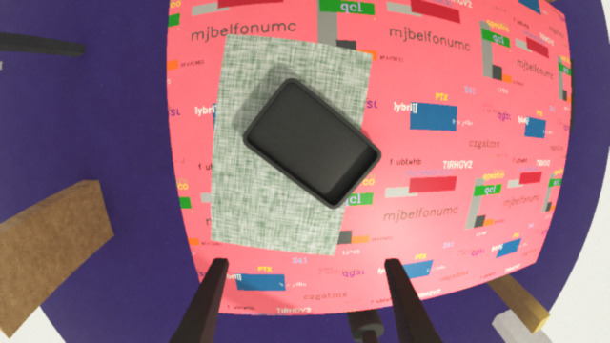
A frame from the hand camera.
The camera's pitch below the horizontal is 74°.
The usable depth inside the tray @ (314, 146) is 2.3 cm.
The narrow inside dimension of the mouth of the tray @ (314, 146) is 12.1 cm.
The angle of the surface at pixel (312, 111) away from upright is 90°.
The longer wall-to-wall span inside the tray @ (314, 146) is 19.2 cm.
